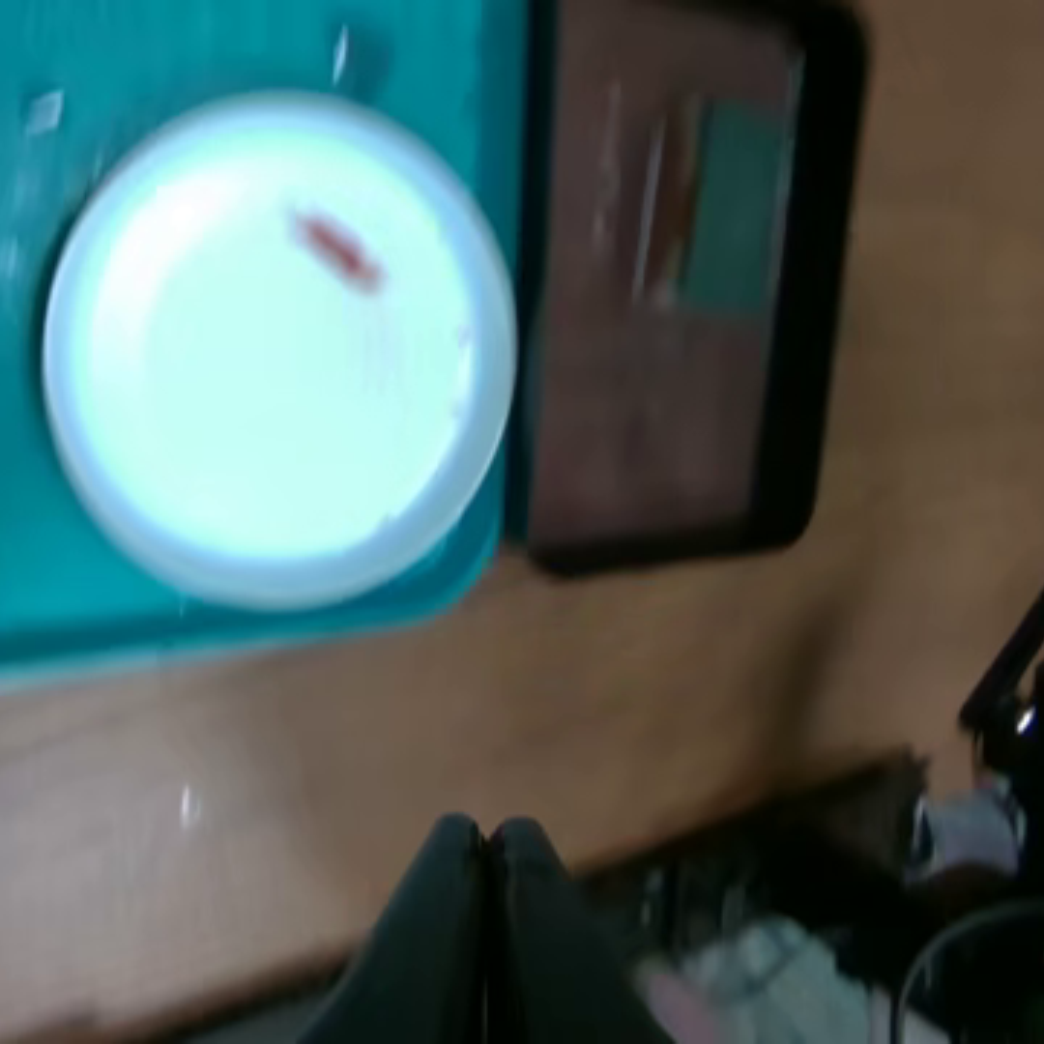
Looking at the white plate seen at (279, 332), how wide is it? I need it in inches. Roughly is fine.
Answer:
7 inches
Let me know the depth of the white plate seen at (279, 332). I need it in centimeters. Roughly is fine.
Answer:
36 centimeters
